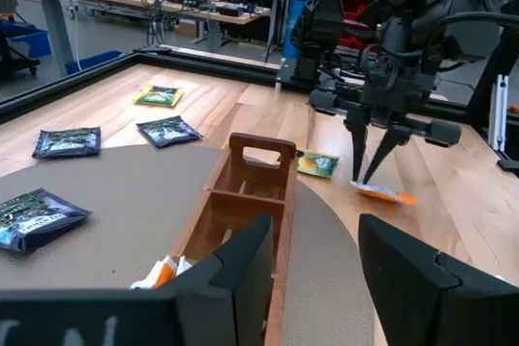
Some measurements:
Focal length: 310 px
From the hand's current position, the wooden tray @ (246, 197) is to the left.
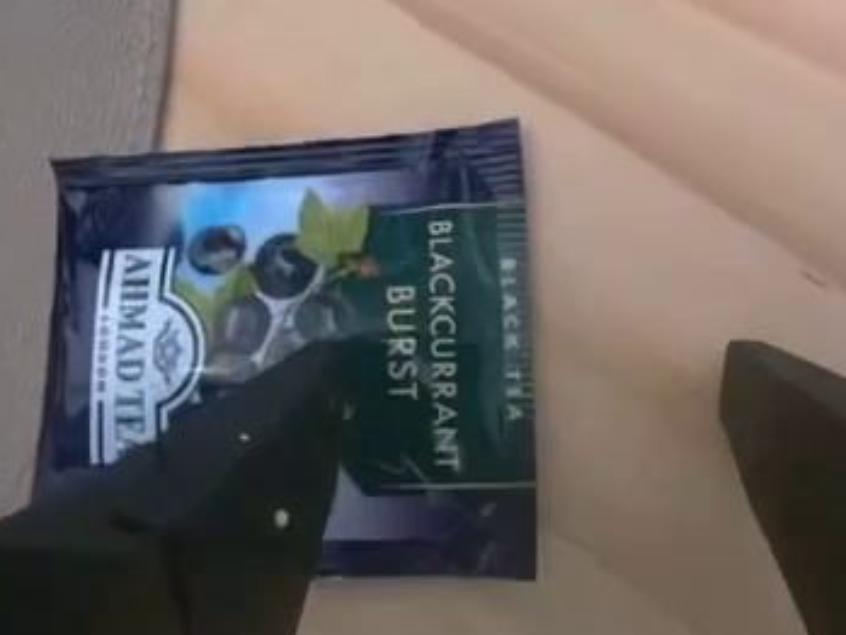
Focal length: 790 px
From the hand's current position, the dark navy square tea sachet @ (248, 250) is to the left.
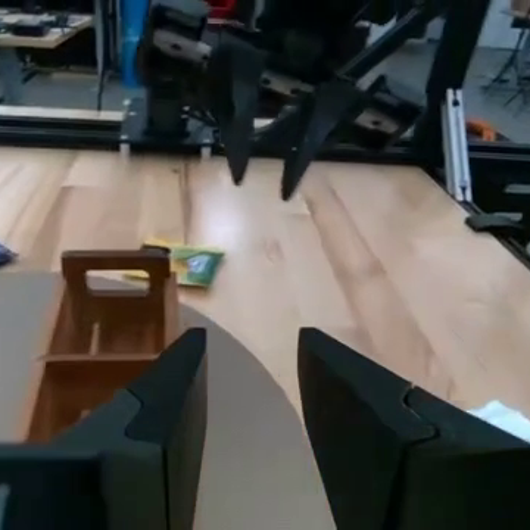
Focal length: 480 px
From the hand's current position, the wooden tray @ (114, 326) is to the left.
